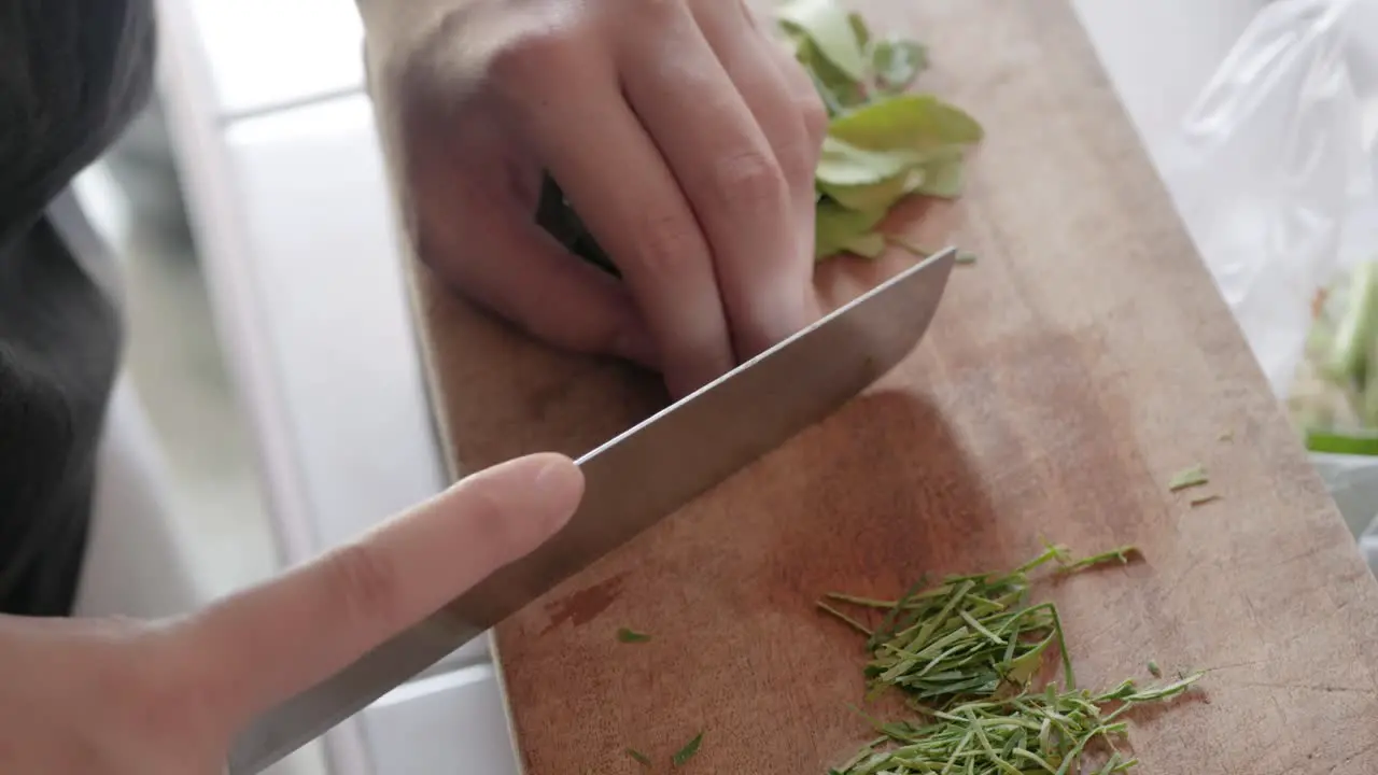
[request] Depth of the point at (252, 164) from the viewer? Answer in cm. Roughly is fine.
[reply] 50
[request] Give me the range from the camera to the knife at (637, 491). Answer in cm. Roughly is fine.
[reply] 37
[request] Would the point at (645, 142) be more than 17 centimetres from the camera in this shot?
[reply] Yes.
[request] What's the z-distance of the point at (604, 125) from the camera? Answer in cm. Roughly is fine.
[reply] 36
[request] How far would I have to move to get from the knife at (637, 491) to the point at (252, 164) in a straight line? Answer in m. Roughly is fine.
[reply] 0.19
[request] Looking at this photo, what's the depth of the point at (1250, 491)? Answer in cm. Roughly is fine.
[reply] 39
